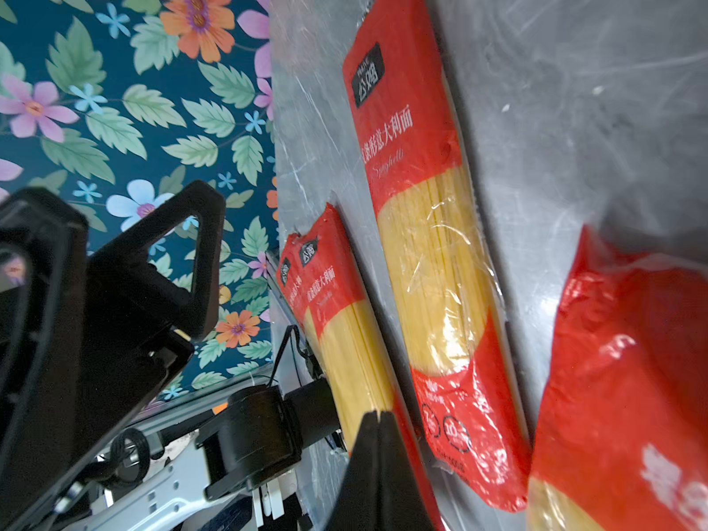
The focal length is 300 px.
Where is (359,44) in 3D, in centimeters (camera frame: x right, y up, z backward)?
(0.4, 13.8, -19.5)

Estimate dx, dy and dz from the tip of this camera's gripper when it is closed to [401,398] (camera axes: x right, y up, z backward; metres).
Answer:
(0.036, -0.058, -0.161)

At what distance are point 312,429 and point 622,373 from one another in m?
0.336

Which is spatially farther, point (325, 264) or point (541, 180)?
point (325, 264)

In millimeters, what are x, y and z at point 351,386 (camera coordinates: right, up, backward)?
(-1, -101, -269)

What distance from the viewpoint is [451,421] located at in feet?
0.598

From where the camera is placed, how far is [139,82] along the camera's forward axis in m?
0.412

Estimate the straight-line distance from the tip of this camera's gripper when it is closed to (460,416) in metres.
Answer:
0.104

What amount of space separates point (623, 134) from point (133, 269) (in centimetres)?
23.2

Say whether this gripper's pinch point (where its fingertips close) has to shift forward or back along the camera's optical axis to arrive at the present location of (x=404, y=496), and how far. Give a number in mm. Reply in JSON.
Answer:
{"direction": "back", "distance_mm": 30}

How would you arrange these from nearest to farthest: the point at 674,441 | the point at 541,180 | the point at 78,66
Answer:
the point at 674,441 → the point at 541,180 → the point at 78,66

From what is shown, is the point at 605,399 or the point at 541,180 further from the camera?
the point at 541,180

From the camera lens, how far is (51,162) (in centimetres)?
40.3

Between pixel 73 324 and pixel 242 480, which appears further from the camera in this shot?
pixel 242 480

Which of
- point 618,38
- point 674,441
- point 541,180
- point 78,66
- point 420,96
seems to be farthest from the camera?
point 78,66

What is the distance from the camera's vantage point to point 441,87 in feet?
0.520

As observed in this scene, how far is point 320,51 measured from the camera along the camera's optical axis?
285 millimetres

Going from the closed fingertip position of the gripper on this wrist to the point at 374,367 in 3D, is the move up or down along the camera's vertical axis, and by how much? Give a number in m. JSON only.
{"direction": "down", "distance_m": 0.034}

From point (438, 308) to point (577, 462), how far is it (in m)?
0.091

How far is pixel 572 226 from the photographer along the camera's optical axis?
12.9 cm

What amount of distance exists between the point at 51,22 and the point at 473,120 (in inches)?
19.04

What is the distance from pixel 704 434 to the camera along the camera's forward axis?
7.0cm

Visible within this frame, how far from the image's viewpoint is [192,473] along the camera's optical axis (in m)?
0.313

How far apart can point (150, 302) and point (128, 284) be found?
0.046 ft

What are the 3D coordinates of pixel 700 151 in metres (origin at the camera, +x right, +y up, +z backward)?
(0.116, 0.036, -0.092)

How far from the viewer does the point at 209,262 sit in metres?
0.154

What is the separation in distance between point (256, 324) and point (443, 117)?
0.623 m
